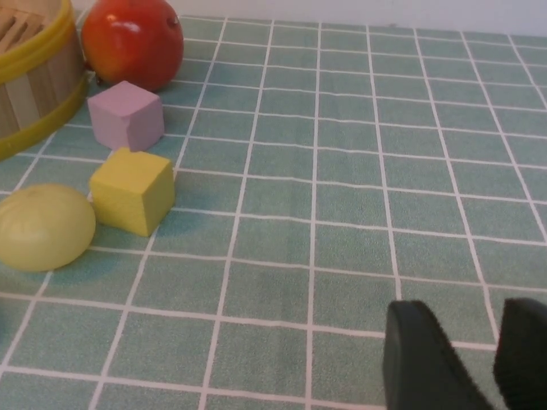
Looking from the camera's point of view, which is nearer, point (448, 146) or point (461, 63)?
point (448, 146)

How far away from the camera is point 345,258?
302 millimetres

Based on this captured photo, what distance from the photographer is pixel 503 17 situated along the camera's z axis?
0.531 meters

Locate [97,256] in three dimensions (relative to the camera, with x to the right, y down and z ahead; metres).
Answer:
(-0.101, 0.030, 0.293)

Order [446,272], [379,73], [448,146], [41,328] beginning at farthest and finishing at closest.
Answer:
[379,73] → [448,146] → [446,272] → [41,328]

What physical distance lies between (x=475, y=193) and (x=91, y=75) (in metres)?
0.315

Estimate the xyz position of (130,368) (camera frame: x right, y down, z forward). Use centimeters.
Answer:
(-6.8, 7.8, 24.3)

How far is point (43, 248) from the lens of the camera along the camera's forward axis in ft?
0.866

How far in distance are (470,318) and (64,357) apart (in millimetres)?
207

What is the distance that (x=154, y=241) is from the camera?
0.304 metres

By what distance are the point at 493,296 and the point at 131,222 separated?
0.208m

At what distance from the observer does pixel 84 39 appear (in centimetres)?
38.8

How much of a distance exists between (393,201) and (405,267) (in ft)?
0.188

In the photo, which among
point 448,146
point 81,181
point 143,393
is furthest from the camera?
point 448,146

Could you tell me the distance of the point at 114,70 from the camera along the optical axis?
38.7 centimetres

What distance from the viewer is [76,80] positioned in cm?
39.1

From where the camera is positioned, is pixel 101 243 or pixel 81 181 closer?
pixel 101 243

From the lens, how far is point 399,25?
1.768 ft

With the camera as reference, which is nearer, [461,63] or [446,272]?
[446,272]

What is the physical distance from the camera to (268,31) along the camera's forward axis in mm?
516

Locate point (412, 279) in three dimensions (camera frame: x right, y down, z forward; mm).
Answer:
(79, 42, 294)

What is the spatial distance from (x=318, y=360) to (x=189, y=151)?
184mm

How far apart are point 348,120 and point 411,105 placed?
59 mm
